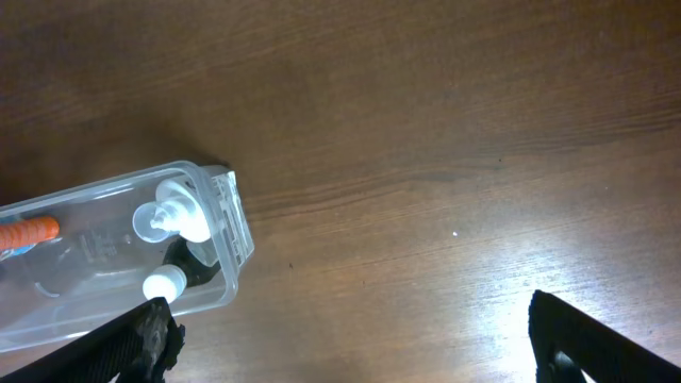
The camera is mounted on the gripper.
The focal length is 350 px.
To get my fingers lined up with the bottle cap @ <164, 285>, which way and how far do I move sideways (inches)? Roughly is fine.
6 in left.
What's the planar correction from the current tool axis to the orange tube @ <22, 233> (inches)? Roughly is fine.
13 in left / 5 in down.
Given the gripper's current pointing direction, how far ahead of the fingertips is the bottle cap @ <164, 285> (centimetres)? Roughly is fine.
16 cm.
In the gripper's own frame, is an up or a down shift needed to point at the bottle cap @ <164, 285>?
Down.
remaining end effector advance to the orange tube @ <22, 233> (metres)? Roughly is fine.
0.24 m.
